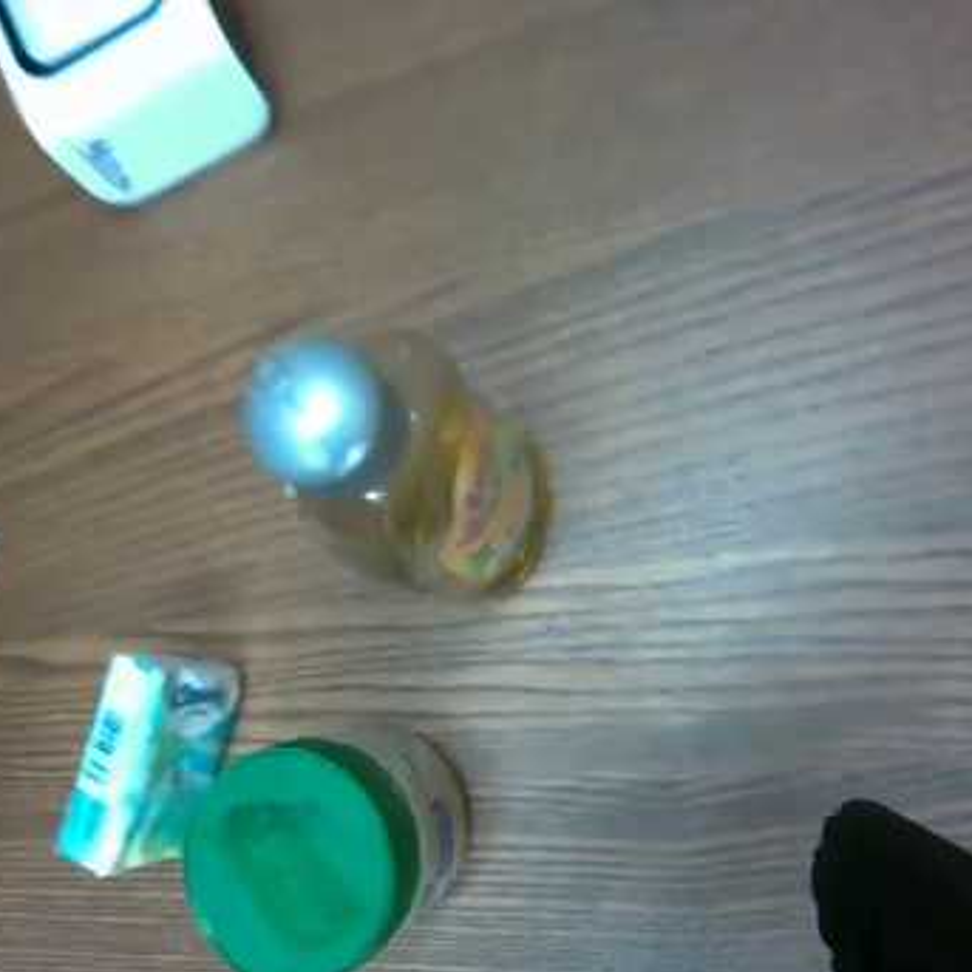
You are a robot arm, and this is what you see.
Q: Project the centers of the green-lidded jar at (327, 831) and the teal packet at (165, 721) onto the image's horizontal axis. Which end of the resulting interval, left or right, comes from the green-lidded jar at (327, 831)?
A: right
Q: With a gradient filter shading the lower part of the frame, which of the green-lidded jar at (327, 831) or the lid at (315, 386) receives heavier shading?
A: the green-lidded jar
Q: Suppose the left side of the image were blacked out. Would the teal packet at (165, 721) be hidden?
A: yes
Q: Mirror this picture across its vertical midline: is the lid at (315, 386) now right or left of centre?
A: right
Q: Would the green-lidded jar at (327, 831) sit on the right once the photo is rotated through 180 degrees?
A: yes
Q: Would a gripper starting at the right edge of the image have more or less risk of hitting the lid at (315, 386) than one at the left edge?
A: less
